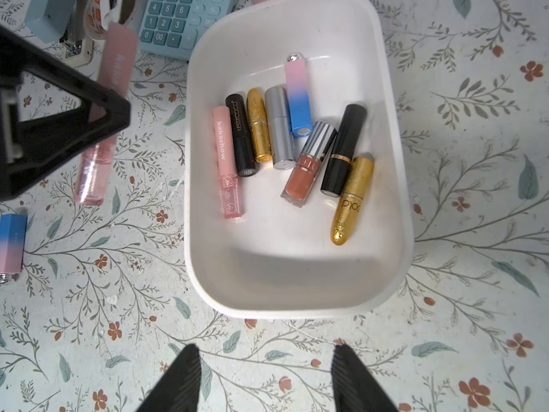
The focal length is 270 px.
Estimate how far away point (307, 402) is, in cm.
23.2
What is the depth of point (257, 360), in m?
0.25
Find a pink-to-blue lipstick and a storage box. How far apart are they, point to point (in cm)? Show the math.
Pink-to-blue lipstick: pixel (301, 122), depth ≈ 26.0 cm
Storage box: pixel (266, 264), depth ≈ 26.1 cm
Gap in the image plane ≈ 13.2 cm
Depth gap = 26.1 − 26.0 = 0.1 cm
Total distance = √(gap in the image plane² + depth gap²) = √(13.2² + 0.1²) = 13.2 cm
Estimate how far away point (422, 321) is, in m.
0.22
